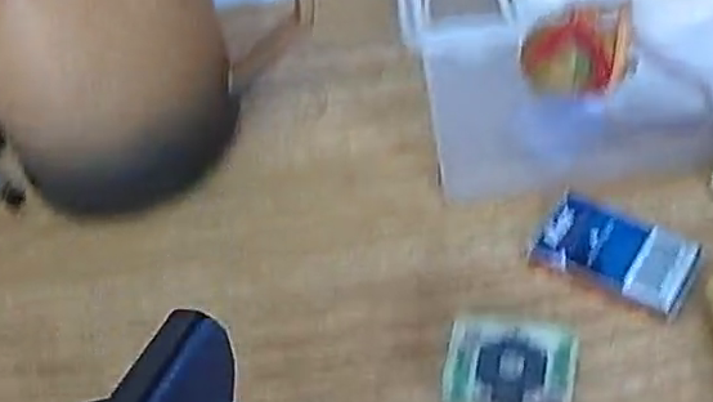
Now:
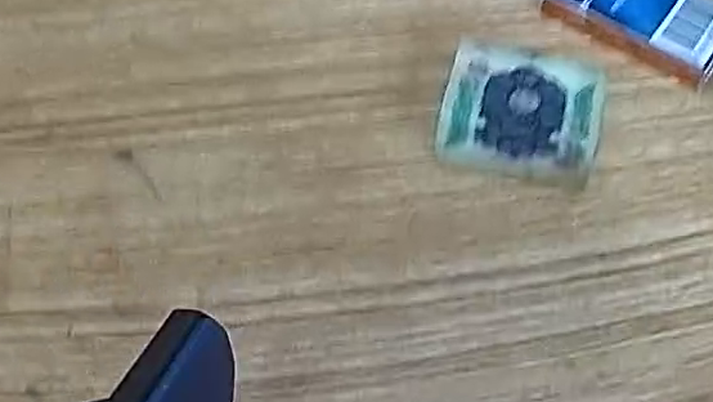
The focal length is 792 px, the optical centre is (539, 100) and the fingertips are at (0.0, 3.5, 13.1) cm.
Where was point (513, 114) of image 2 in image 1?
[502, 378]
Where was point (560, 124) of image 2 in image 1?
[542, 382]
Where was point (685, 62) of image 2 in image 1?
[653, 304]
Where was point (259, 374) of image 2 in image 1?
out of view
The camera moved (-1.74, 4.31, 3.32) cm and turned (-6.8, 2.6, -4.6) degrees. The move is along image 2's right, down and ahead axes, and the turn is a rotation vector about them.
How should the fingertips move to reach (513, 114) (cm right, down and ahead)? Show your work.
Same point in image 1: (502, 378)
Lens distortion: too large to triangulate
Depth ~ 16.9 cm
Right of the camera = (x - centre x) * depth / focal length = (513 - 539) * 16.9 / 792 = -0.6 cm
Down from the camera = (y - centre y) * depth / focal length = (114 - 100) * 16.9 / 792 = 0.3 cm
From the fingertips = (right, down, depth) - fingertips = (-0.6, 0.3, 16.9) - (0.0, 3.5, 13.1) = (-0.6, -3.2, 3.8) cm
Between the fingers? no
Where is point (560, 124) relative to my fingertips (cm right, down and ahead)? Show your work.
Same point in image 1: (542, 382)
Lens distortion: too large to triangulate
Depth ~ 17.0 cm
Right of the camera = (x - centre x) * depth / focal length = (560 - 539) * 17.0 / 792 = 0.5 cm
Down from the camera = (y - centre y) * depth / focal length = (124 - 100) * 17.0 / 792 = 0.5 cm
From the fingertips = (right, down, depth) - fingertips = (0.5, 0.5, 17.0) - (0.0, 3.5, 13.1) = (0.5, -3.0, 3.9) cm
Between the fingers? no
